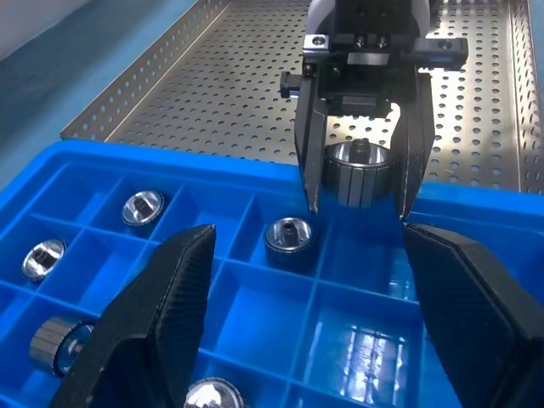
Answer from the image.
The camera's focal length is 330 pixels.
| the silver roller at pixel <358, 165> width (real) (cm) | 3 |
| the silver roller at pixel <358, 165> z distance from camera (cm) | 16 |
